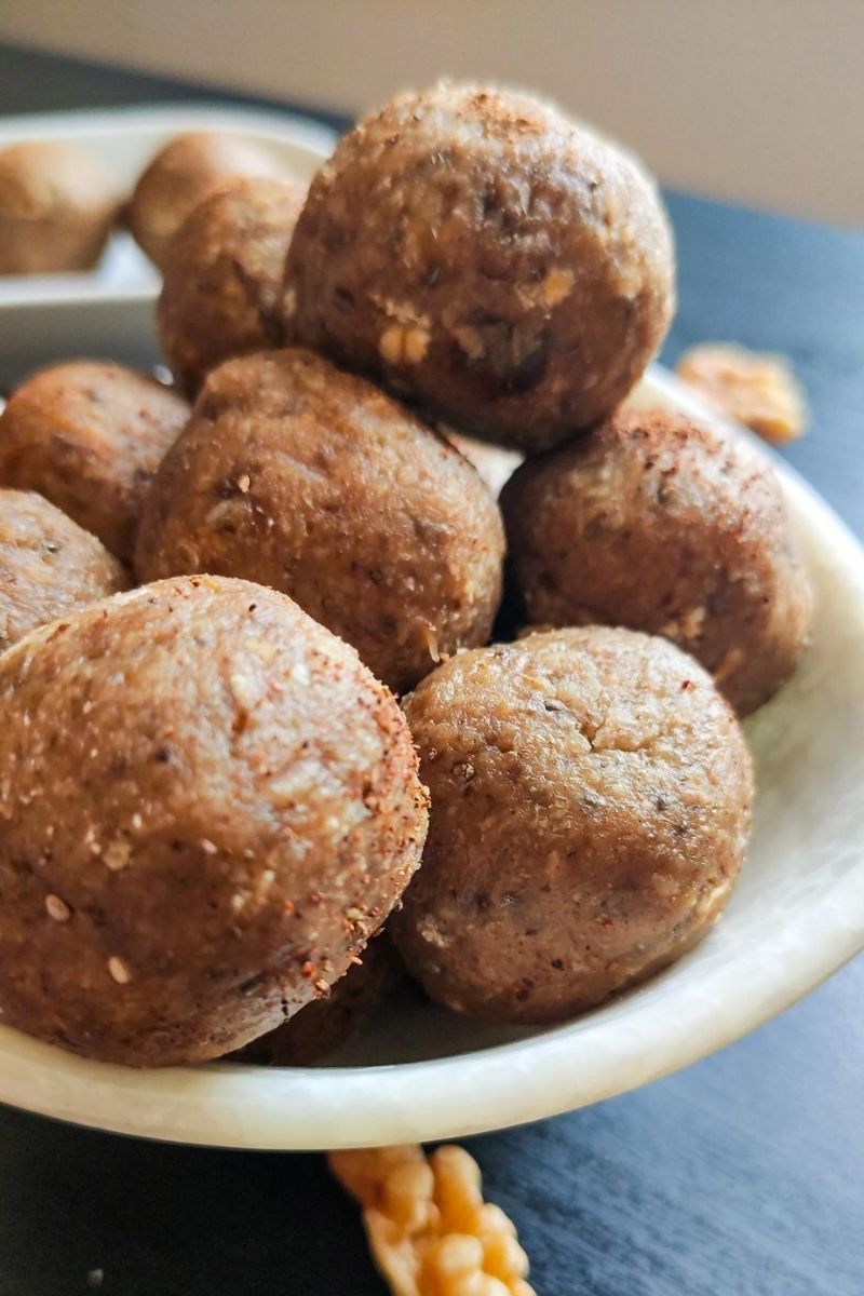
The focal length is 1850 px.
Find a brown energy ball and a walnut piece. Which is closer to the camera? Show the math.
Brown energy ball: at (570, 821), depth ≈ 14.9 cm
Walnut piece: at (747, 389), depth ≈ 28.0 cm
Compare the depths: 14.9 < 28.0
Closer: brown energy ball
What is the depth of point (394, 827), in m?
0.139
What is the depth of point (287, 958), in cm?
13.4
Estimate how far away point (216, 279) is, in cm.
18.1
